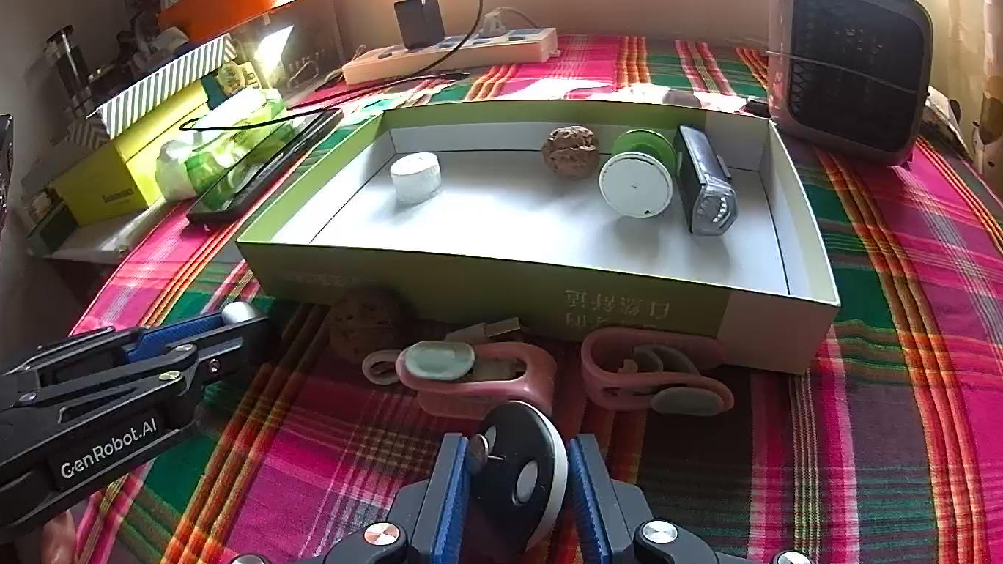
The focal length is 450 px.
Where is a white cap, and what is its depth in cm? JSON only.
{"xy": [415, 175], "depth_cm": 22.5}
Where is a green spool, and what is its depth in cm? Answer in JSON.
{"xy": [637, 172], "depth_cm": 18.3}
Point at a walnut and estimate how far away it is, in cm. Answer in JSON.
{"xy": [366, 325], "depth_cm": 15.2}
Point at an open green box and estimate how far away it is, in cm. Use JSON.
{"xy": [487, 283], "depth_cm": 14.6}
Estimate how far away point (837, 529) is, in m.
0.101
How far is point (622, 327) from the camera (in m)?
0.141
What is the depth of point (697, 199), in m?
0.174
